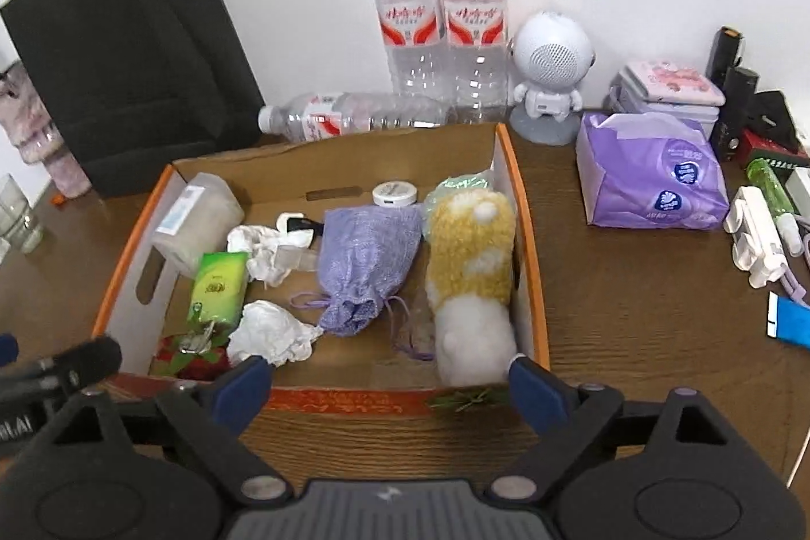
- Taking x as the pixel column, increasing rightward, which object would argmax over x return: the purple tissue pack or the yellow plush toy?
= the purple tissue pack
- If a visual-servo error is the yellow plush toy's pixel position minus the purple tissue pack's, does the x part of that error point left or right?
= left
